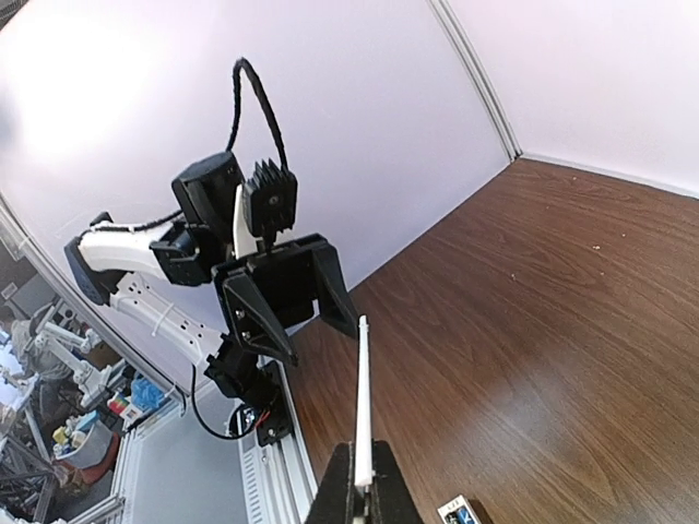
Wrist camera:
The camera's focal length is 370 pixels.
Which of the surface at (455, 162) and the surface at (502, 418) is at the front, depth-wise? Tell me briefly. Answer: Looks like the surface at (502, 418).
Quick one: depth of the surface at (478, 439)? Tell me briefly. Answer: Roughly 15 inches from the viewpoint.
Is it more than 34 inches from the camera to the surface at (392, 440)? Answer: No
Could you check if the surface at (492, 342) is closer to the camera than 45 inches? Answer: Yes
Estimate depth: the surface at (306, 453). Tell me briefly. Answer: It's roughly 20 inches from the lens.
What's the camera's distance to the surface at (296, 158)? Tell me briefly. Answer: The depth is 28 inches.
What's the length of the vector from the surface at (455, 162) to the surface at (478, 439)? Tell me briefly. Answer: ~26 inches
